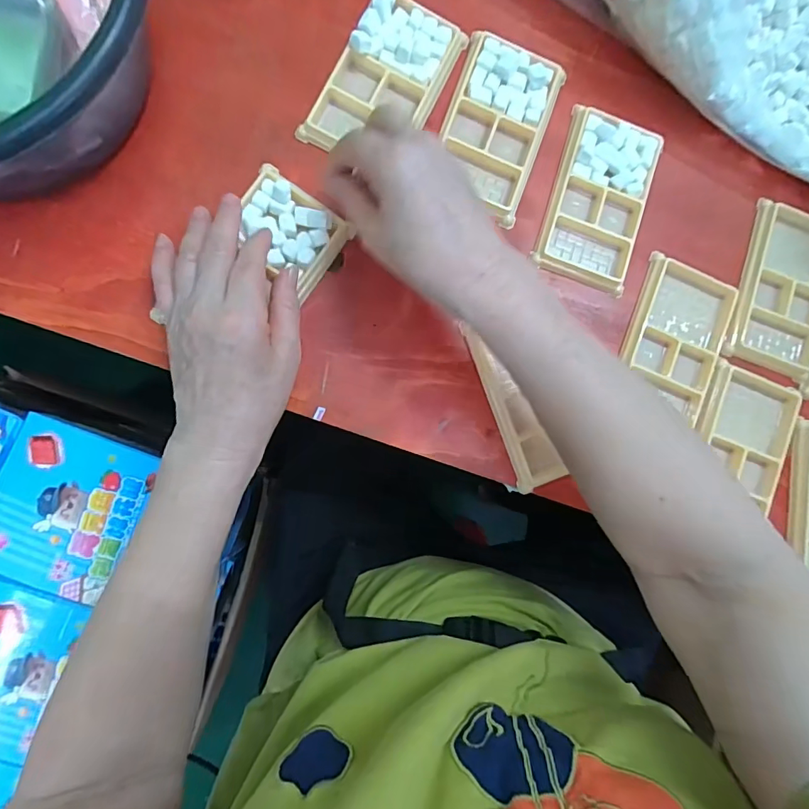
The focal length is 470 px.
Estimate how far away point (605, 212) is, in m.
0.360
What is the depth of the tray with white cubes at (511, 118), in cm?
35.9
